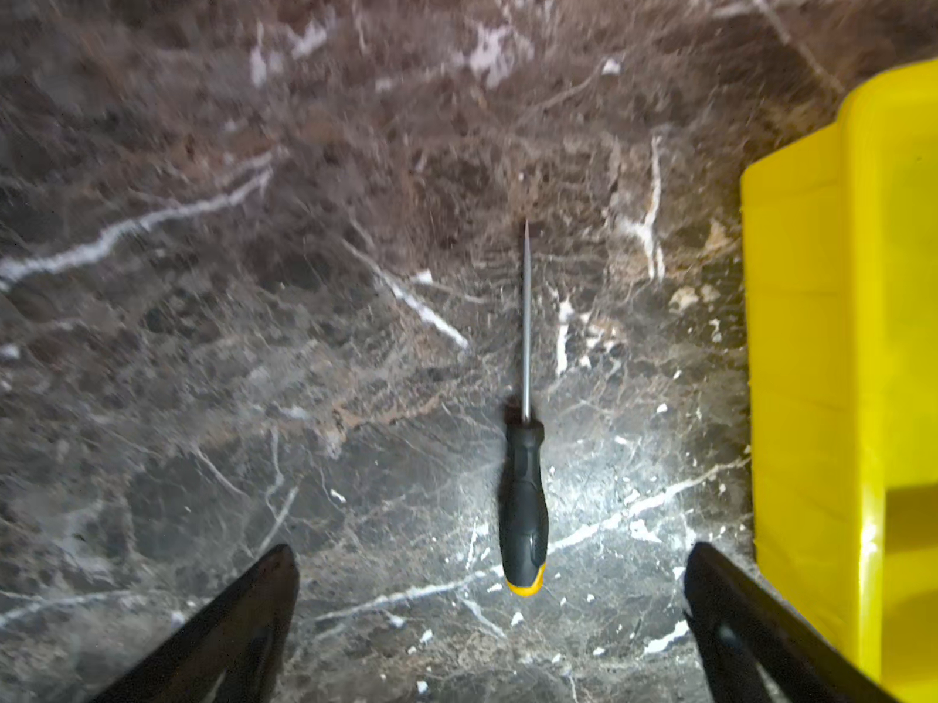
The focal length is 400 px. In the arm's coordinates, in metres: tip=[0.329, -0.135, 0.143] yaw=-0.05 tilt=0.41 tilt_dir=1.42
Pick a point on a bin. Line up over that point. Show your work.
Bin: pixel (790, 365)
Where the gripper would land: (476, 422)
Gap right in the image ≈ 0.151 m
Gap up in the image ≈ 0.034 m
Image right, in the arm's axes = (cos(yaw), sin(yaw)) = (cos(-0.05), sin(-0.05)) = (0.999, -0.050)
Image up, in the arm's axes = (-sin(yaw), cos(yaw)) = (0.050, 0.999)
Move = gap right × image right + gap up × image up = 0.151 × (0.999, -0.050) + 0.034 × (0.050, 0.999) = (0.153, 0.026) m
New position = tip + move = (0.329, -0.135) + (0.153, 0.026) = (0.482, -0.109) m
Distance to move = √(0.153² + 0.026²) = 0.155 m
Lined up before the move (within 0.02 m)? 0.155 ≥ 0.02, so no
